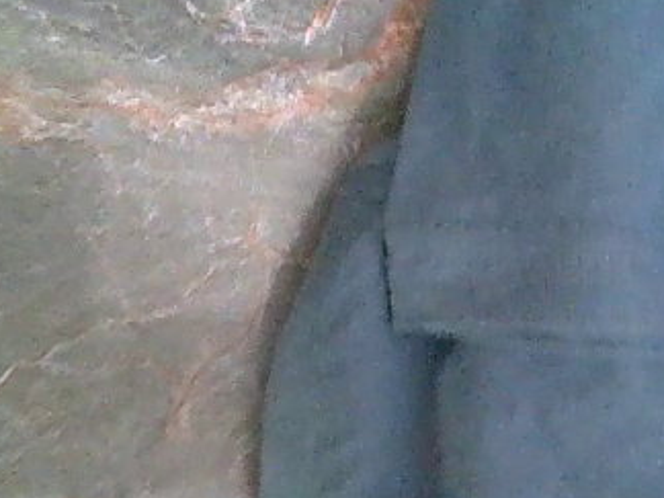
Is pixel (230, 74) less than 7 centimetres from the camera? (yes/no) No.
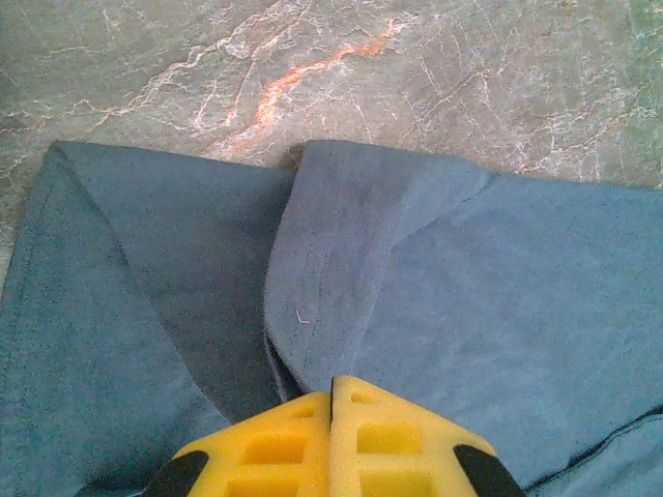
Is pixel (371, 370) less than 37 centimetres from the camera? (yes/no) Yes.
